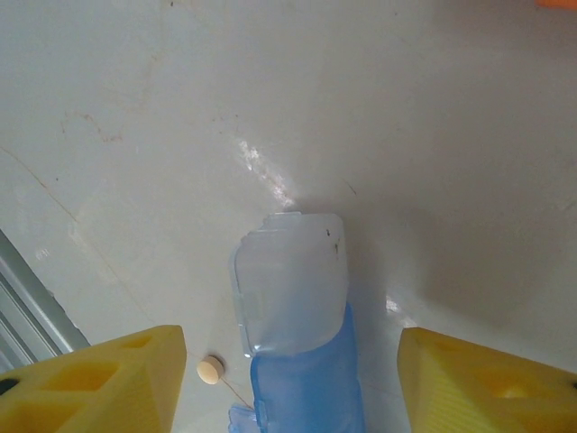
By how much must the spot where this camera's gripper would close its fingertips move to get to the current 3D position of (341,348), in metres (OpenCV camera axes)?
(0.014, 0.003, 0.004)

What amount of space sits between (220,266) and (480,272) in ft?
0.285

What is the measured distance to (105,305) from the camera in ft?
0.567

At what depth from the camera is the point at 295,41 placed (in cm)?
10.1

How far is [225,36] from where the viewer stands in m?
0.109

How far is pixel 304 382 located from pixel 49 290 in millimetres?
168

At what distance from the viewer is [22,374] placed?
66mm

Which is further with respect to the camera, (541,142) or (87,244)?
(87,244)

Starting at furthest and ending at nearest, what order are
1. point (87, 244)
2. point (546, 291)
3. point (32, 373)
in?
point (87, 244), point (546, 291), point (32, 373)

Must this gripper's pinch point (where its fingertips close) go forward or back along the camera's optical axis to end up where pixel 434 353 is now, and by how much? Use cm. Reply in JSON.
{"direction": "back", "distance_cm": 1.9}

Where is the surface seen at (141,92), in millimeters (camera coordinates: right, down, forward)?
(-53, -45, 129)

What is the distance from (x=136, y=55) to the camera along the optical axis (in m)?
0.125

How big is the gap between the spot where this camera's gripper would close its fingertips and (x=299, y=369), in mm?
7

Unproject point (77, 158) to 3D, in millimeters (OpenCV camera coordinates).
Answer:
(-91, -25, 153)

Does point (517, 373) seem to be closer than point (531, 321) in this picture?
Yes

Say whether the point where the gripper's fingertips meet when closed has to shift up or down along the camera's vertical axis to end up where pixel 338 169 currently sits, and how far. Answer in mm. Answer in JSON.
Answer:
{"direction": "up", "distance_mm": 48}

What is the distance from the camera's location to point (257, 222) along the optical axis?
122 mm

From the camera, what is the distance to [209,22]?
11.0 centimetres

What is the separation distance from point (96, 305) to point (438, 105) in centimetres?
17.5

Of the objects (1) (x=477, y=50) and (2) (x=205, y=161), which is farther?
(2) (x=205, y=161)

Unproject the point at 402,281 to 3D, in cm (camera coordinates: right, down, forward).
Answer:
(3.5, 1.9, 10.5)

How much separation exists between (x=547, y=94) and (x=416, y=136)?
29 mm

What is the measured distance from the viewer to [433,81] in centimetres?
8.9

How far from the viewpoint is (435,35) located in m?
0.086

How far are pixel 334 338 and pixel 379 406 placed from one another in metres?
0.045

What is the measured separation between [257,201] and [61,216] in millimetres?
111

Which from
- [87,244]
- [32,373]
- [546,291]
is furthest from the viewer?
[87,244]
